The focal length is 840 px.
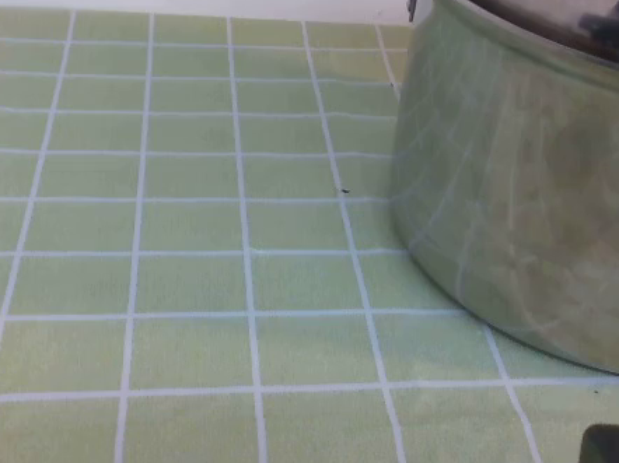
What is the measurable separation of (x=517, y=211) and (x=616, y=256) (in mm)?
39

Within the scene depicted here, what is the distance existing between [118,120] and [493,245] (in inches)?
9.24

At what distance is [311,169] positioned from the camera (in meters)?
0.45

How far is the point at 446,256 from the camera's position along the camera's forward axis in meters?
0.36

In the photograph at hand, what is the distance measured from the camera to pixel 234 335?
0.35 metres

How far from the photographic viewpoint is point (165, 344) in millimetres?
339

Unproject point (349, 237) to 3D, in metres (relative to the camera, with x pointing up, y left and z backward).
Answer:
(-0.003, -0.019, -0.405)

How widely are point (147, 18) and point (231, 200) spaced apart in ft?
0.69

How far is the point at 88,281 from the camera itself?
1.196 feet

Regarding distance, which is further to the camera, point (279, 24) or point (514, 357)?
point (279, 24)

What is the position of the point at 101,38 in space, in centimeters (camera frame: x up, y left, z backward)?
(12.3, 13.2, -54.9)

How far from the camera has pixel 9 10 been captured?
0.57 metres

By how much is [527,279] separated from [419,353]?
0.05 metres

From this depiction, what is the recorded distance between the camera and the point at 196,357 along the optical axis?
334mm

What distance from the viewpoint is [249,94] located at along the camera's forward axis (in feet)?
1.66

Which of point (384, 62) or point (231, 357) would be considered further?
point (384, 62)

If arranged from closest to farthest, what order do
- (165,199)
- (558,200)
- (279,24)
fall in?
(558,200) → (165,199) → (279,24)

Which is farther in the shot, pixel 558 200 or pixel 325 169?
pixel 325 169

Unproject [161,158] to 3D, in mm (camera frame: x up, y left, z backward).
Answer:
(38, 77, -446)

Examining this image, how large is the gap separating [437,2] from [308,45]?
255 millimetres

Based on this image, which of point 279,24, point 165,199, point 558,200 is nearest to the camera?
point 558,200

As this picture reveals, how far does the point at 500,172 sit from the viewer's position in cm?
31.7

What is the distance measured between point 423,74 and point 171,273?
138mm
